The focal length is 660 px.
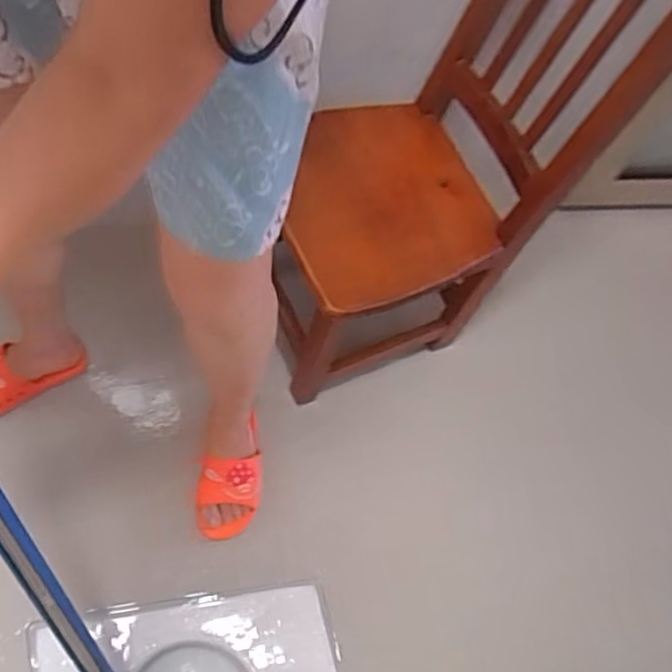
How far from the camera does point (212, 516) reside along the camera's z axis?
0.96 metres

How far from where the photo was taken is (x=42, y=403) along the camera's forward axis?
44.22 inches

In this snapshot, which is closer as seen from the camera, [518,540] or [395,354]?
[395,354]

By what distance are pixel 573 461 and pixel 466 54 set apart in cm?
81.7

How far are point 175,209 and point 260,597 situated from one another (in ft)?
2.09

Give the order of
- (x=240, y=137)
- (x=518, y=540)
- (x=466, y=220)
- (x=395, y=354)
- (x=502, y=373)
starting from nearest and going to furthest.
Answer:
1. (x=240, y=137)
2. (x=466, y=220)
3. (x=395, y=354)
4. (x=518, y=540)
5. (x=502, y=373)

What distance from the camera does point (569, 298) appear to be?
155.2cm

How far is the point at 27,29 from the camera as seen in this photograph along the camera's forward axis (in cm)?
58.9

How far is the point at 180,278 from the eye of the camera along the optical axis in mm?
690

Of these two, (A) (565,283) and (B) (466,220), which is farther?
(A) (565,283)

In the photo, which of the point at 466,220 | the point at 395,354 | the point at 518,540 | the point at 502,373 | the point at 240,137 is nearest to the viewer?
the point at 240,137

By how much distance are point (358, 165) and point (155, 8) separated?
0.74 meters

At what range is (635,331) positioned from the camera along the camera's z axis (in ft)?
4.91

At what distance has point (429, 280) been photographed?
93.8cm

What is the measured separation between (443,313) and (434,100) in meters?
0.31

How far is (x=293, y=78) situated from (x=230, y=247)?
0.448ft

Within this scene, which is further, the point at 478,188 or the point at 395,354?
the point at 395,354

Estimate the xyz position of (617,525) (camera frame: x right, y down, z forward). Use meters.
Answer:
(0.525, 0.381, 1.377)

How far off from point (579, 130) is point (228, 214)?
499 mm

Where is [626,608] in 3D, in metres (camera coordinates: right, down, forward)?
(0.499, 0.492, 1.231)

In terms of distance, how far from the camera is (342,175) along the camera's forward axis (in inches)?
39.63

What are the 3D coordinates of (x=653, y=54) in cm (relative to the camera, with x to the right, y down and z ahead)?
(29.9, -26.6, 82.9)

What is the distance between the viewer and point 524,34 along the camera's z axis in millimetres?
970
